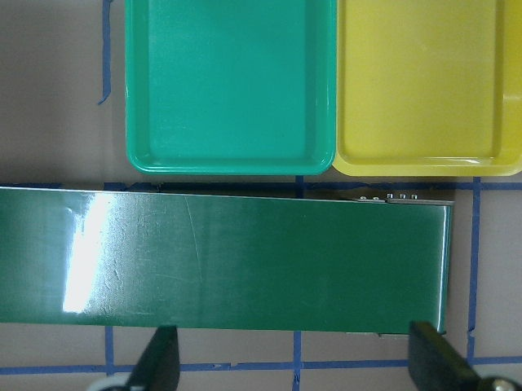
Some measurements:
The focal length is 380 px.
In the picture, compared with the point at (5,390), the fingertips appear higher.
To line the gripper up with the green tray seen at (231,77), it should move 5.2 centimeters left and 16.9 centimeters up.
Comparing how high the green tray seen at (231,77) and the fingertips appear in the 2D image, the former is higher.
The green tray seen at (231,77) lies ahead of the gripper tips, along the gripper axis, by 33.5 centimeters.
